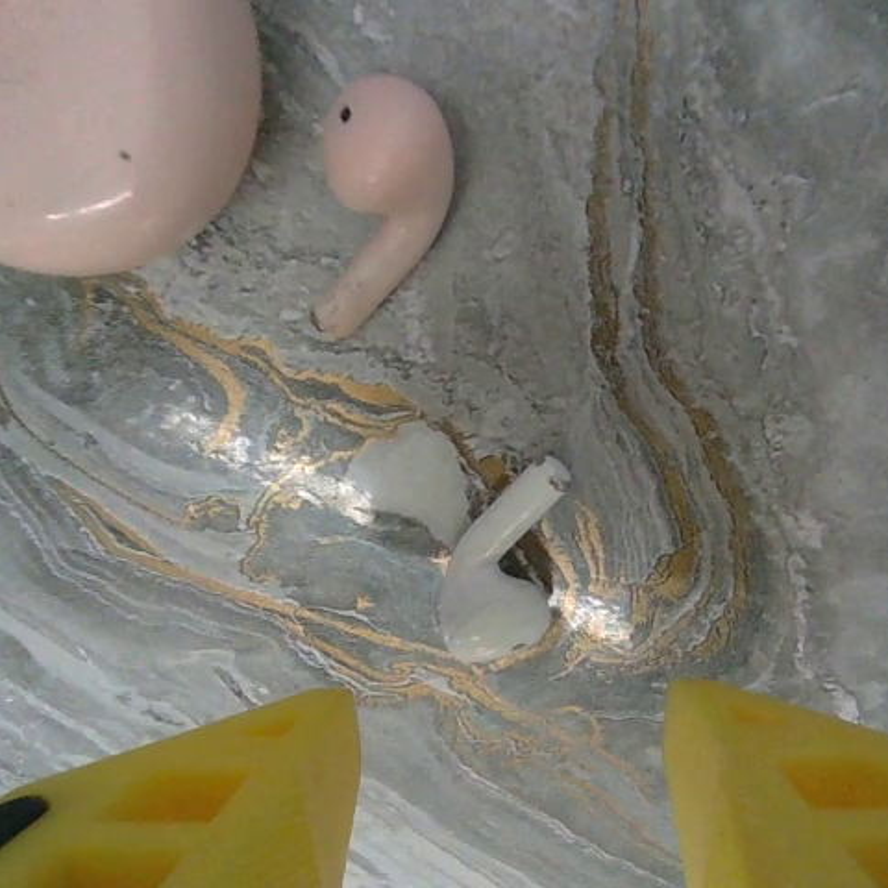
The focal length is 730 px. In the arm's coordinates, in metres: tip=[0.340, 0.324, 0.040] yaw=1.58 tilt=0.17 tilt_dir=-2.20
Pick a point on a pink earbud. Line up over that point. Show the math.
Pink earbud: pixel (382, 185)
Spot straight below the gripper: (526, 639)
Offset right in the picture ≈ -0.014 m
Offset up in the picture ≈ 0.065 m
Picture right, in the arm's axes = (cos(yaw), sin(yaw)) = (cos(1.58), sin(1.58)) = (-0.009, 1.000)
Picture up, in the arm's axes = (-sin(yaw), cos(yaw)) = (-1.000, -0.009)
Move = offset right * picture right + offset up * picture up = -0.014 * (-0.009, 1.000) + 0.065 * (-1.000, -0.009) = (-0.065, -0.015) m
New position = tip + move = (0.340, 0.324) + (-0.065, -0.015) = (0.275, 0.309) m
Length of the move = sqrt((-0.065)^2 + (-0.015)^2) = 0.067 m
Lined up already (within 0.02 m)? 0.067 >= 0.02, so no
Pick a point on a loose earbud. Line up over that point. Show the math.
Loose earbud: pixel (494, 583)
Spot straight below the gripper: (526, 639)
Offset right in the picture ≈ -0.005 m
Offset up in the picture ≈ 0.007 m
Picture right, in the arm's axes = (cos(yaw), sin(yaw)) = (cos(1.58), sin(1.58)) = (-0.009, 1.000)
Picture up, in the arm's axes = (-sin(yaw), cos(yaw)) = (-1.000, -0.009)
Move = offset right * picture right + offset up * picture up = -0.005 * (-0.009, 1.000) + 0.007 * (-1.000, -0.009) = (-0.007, -0.005) m
New position = tip + move = (0.340, 0.324) + (-0.007, -0.005) = (0.333, 0.319) m
Length of the move = sqrt((-0.007)^2 + (-0.005)^2) = 0.009 m
Lined up already (within 0.02 m)? 0.009 < 0.02, so yes
